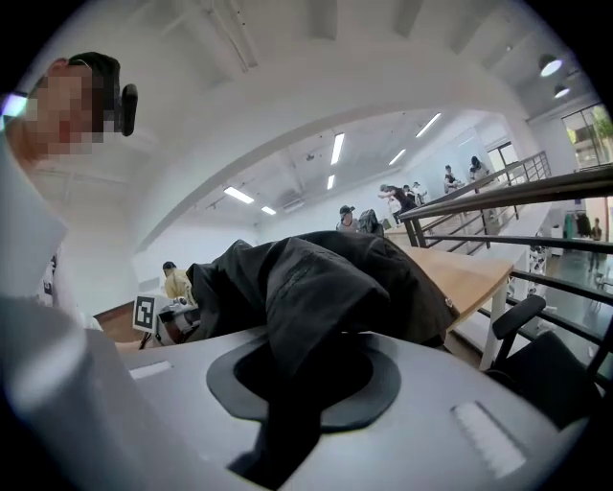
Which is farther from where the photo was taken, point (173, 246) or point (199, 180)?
point (173, 246)

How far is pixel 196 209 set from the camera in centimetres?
340.7

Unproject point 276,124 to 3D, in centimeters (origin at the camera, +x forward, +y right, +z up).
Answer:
(116.3, -28.9, 124.8)

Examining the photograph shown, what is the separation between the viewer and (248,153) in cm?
123.9

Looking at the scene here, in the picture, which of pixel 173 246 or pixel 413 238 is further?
pixel 173 246

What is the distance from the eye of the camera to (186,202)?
4.683 ft

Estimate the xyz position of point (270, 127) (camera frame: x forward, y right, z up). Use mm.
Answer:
(1171, -347, 1221)

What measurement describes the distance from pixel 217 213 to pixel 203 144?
335.6cm

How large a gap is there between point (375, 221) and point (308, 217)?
443.0 centimetres

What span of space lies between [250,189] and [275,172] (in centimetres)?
96.8

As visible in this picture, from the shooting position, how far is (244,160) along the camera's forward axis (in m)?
1.310

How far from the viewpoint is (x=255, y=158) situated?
1356 millimetres

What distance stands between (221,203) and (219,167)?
332.6cm

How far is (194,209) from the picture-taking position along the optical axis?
3357mm

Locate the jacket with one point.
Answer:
(326,279)

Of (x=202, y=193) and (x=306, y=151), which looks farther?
(x=306, y=151)

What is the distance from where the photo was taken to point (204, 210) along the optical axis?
367.5 centimetres

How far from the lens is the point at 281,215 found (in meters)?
5.866
